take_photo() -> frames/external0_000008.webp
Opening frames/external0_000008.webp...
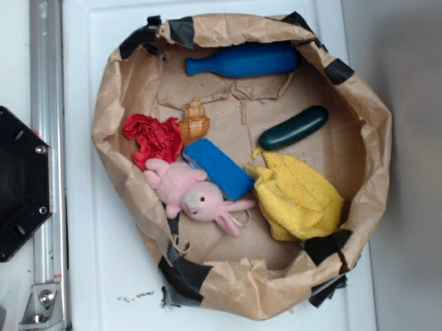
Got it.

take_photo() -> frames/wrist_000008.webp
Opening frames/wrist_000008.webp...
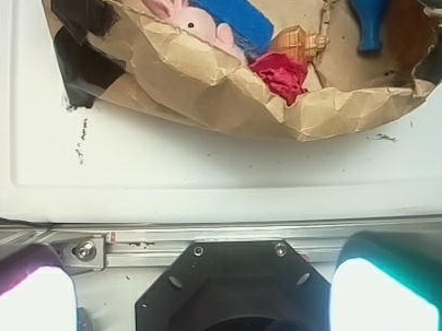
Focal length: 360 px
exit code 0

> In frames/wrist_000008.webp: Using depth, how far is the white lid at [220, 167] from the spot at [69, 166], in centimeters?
11.4 centimeters
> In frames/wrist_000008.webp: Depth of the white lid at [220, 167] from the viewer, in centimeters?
27.2 centimeters
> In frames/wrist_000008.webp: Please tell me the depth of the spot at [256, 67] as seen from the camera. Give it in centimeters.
24.9 centimeters
